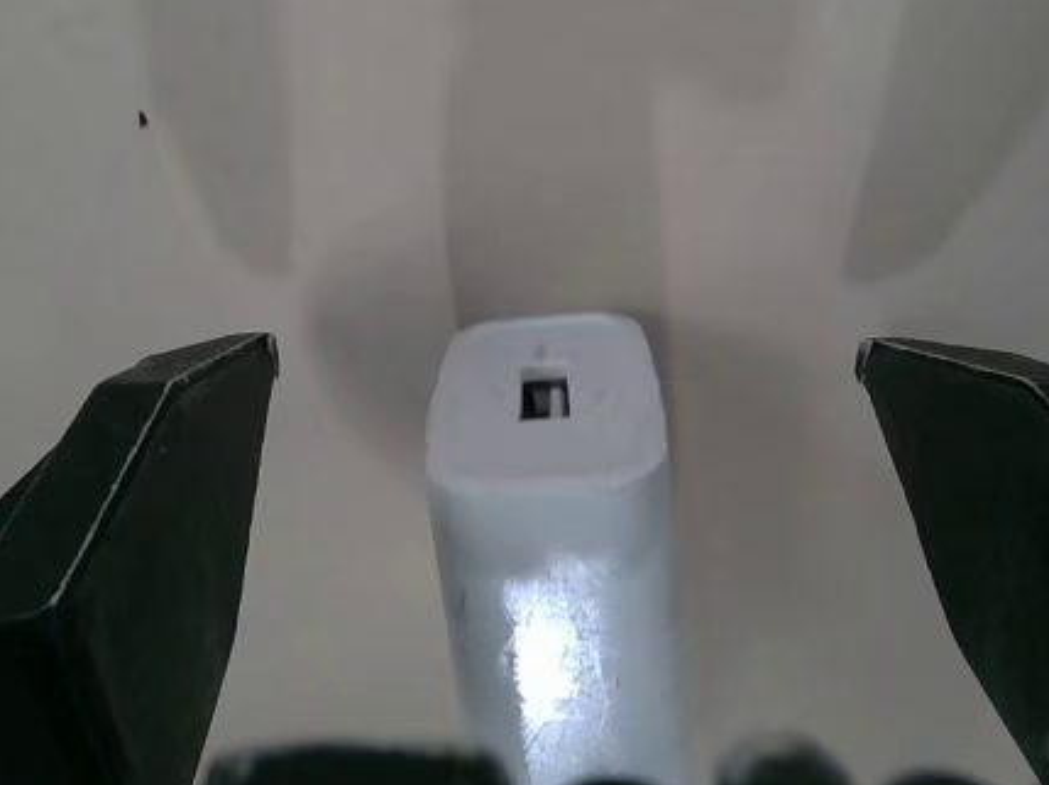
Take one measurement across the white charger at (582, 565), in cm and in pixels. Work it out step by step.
Actual size ≈ 2.3 cm
Opposite edges: (441, 576), (675, 558)
Apparent size = sqrt((675 - 441)^2 + (576 - 558)^2) = 235 px
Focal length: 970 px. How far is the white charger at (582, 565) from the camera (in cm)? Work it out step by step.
Distance from the camera = focal length * actual size / apparent size = 970 * 2.3 / 235 = 9.5 cm
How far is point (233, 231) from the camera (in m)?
0.116
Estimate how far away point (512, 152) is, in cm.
10.9
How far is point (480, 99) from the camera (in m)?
0.107
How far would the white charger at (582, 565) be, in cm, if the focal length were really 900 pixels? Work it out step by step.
Distance from the camera = focal length * actual size / apparent size = 900 * 2.3 / 235 = 8.8 cm
